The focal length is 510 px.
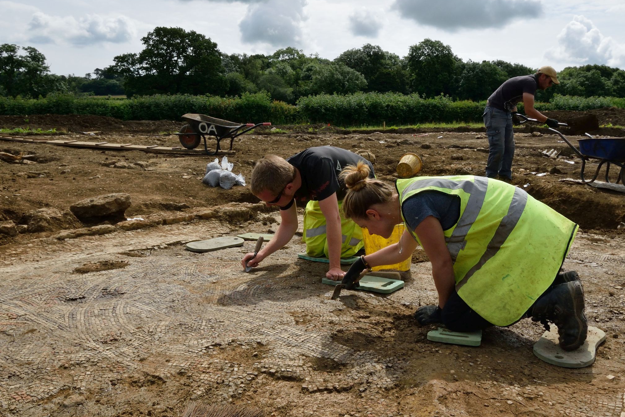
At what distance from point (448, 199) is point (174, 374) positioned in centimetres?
165

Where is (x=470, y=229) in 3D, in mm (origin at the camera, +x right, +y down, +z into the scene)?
(840, 109, 2609)

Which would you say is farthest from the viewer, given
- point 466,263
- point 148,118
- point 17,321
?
point 148,118

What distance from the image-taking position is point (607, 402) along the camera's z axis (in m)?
2.10

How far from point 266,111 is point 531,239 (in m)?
24.4

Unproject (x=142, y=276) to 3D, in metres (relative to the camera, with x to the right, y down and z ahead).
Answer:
(-1.29, 0.53, 4.05)

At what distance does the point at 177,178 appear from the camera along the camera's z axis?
7.95 meters

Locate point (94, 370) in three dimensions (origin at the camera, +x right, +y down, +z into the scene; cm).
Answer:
(-109, 82, 266)

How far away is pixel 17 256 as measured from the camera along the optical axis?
4.84 metres

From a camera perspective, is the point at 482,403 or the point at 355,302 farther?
the point at 355,302

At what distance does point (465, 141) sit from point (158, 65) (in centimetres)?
3700

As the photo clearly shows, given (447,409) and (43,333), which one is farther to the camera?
(43,333)

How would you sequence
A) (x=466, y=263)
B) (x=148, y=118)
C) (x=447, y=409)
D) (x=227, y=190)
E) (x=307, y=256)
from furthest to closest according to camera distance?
(x=148, y=118)
(x=227, y=190)
(x=307, y=256)
(x=466, y=263)
(x=447, y=409)

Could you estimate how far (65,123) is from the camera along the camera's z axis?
18721 millimetres

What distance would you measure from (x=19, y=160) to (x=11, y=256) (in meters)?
4.79

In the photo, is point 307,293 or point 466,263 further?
point 307,293

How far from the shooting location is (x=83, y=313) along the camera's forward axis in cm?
337

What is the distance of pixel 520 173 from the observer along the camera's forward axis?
8.25 meters

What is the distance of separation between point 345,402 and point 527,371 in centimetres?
96

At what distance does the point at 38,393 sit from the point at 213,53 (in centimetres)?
4631

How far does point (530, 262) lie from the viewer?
8.27 ft

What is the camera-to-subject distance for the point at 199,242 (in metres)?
5.08

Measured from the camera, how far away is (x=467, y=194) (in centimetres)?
263
